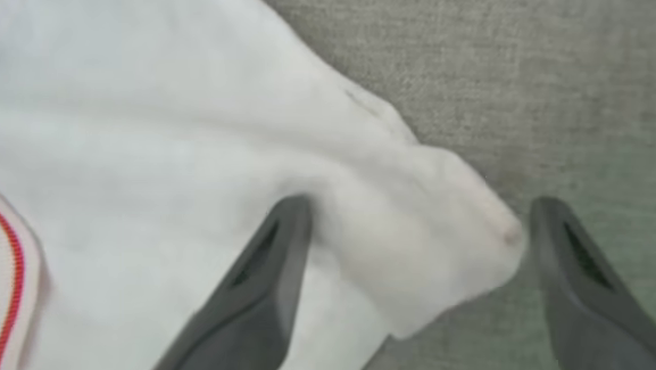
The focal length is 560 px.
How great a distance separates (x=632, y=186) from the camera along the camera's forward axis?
105 mm

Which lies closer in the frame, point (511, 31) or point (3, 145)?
point (511, 31)

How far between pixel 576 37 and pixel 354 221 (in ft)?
0.195

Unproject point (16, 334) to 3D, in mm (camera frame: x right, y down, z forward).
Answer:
(-70, 34, 136)

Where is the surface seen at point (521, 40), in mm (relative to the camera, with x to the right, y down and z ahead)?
(40, -30, 112)

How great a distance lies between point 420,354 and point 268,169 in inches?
2.01

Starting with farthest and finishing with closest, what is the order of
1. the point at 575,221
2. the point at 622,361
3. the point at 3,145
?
the point at 3,145 > the point at 575,221 > the point at 622,361

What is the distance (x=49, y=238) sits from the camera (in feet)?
0.452

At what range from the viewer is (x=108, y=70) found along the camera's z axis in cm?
13.1

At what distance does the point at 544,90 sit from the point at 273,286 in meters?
0.068

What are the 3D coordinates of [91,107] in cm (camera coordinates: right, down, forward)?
(-5.1, -1.7, 13.0)

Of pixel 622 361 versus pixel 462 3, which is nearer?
pixel 622 361

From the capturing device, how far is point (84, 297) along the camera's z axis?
136 mm

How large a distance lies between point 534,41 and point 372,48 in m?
0.035

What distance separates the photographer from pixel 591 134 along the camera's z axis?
10.7cm

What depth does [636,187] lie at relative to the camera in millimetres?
104

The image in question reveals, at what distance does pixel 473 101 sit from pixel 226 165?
53mm

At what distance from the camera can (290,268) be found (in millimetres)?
94

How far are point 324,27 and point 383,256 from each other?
0.053m

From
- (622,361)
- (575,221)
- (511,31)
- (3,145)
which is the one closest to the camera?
(622,361)

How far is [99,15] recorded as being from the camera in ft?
0.430

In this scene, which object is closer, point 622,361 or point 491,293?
point 622,361

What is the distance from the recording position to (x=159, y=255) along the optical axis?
13.1 cm
